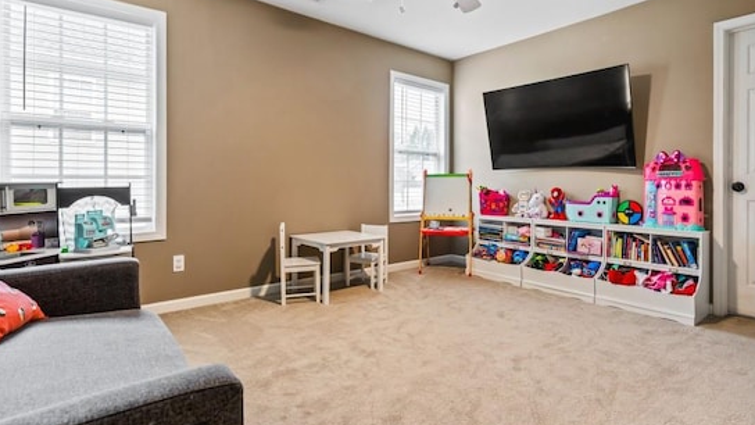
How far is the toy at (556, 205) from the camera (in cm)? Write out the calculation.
Endpoints: (556, 187), (556, 219)
True span ≈ 31.5 cm
Span in pixels = 219 - 187 = 32 px
Focal length ≈ 420 px
Depth = focal length · true span / span in pixels = 420 · 31.5 / 32 = 413.4 cm
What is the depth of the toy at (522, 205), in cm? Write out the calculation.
Endpoints: (524, 190), (519, 217)
True span ≈ 28.6 cm
Span in pixels = √((524 - 519)² + (217 - 190)²) = 27 px
Depth = focal length · true span / span in pixels = 420 · 28.6 / 27 = 444.9 cm
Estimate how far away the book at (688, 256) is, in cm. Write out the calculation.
Endpoints: (687, 240), (689, 267)
True span ≈ 20.4 cm
Span in pixels = √((689 - 687)² + (267 - 240)²) = 27 px
Depth = focal length · true span / span in pixels = 420 · 20.4 / 27 = 317.3 cm
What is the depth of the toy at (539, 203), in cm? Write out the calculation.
Endpoints: (537, 191), (537, 219)
True span ≈ 27.2 cm
Span in pixels = 219 - 191 = 28 px
Depth = focal length · true span / span in pixels = 420 · 27.2 / 28 = 408.0 cm
